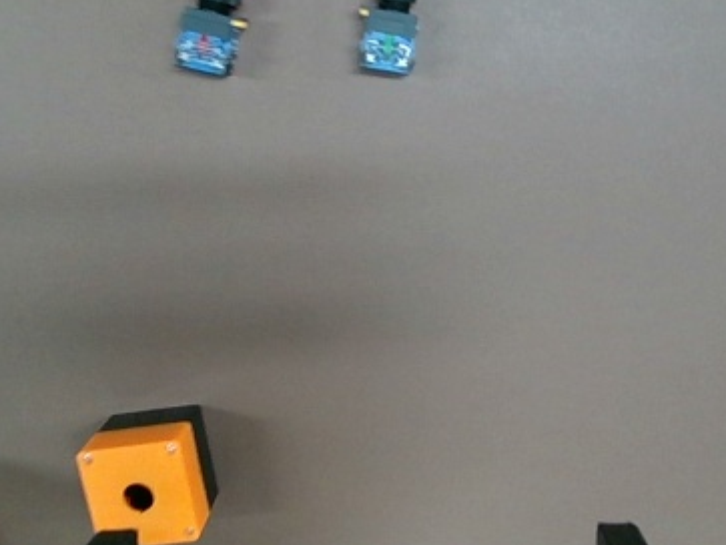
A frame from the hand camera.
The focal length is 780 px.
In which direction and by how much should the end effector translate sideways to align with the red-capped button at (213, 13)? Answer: Roughly 4.7 inches to the left for the red-capped button at (213, 13).
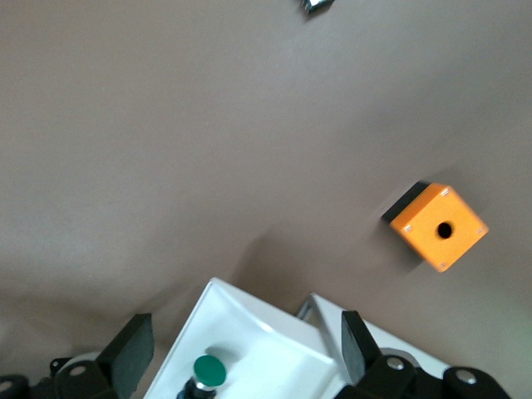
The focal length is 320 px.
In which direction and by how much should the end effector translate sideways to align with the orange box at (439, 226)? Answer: Roughly 8.3 inches to the right for the orange box at (439, 226).
